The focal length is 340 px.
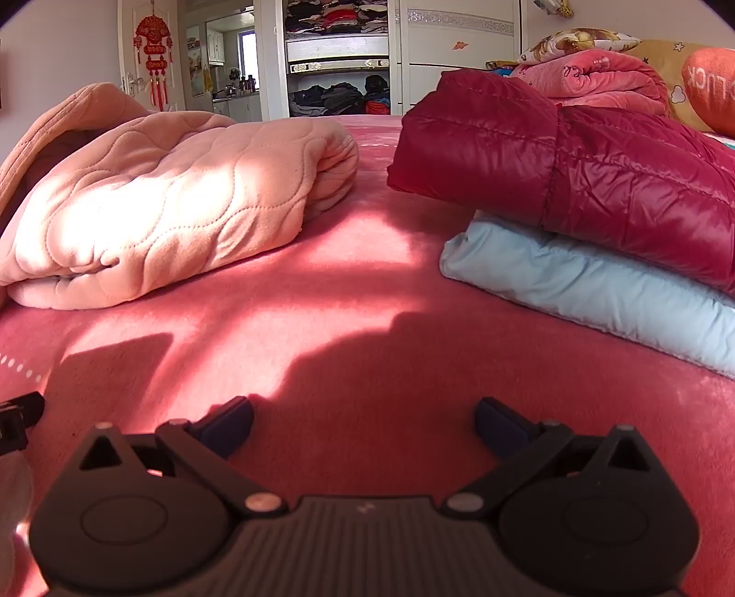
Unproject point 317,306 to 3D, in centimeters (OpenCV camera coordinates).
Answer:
(-2.5, -0.8, 17.5)

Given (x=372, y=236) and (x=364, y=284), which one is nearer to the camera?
(x=364, y=284)

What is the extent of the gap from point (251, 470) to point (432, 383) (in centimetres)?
7.6

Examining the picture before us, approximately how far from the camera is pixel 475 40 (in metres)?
1.572

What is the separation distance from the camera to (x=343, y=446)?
0.114 meters

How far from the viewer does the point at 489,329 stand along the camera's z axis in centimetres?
15.9

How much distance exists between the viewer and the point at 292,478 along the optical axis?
0.105 metres

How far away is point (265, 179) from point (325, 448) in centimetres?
16.3

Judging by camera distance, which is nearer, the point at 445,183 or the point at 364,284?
the point at 445,183

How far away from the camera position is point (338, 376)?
0.457 feet

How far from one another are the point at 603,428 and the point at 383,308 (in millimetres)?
119

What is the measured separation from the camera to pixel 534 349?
0.482 ft

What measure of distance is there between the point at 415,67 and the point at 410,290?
2.260m

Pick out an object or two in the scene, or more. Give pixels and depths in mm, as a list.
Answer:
- folded light blue garment [574,285]: 150 mm
- folded dark red puffer jacket [597,170]: 116 mm

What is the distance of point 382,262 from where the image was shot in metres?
0.208

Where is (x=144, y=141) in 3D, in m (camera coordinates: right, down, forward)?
(-0.171, -0.139, 0.197)

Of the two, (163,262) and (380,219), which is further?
(380,219)

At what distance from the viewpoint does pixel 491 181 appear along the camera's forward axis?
0.465 ft
